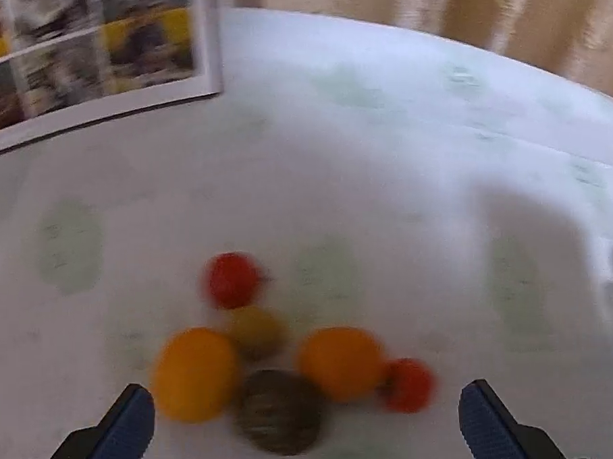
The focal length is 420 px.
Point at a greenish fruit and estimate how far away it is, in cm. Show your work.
Position in the image: (255, 329)
Edges: (240, 308), (273, 356)
Apparent size = sqrt((273 - 240)^2 + (356 - 308)^2) = 58 px
Actual size ≈ 2.7 cm
Depth = focal length * actual size / apparent size = 420 * 2.7 / 58 = 19.6 cm
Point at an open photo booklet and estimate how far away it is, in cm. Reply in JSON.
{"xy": [41, 49], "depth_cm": 21.7}
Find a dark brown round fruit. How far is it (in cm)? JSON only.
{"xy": [281, 410], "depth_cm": 16.3}
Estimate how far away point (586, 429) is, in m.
0.20
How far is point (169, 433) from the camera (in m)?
0.18
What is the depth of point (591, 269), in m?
0.26
